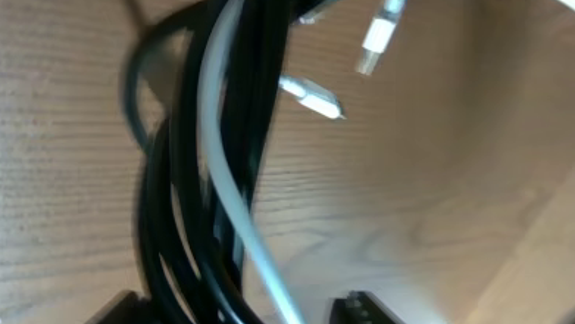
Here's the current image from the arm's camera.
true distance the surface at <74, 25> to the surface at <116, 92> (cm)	3
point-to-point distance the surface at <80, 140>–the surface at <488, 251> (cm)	63
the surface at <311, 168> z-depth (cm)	28
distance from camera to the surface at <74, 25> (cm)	15
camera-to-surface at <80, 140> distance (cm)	17
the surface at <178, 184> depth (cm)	9
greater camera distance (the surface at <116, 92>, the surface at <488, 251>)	surface at <488, 251>
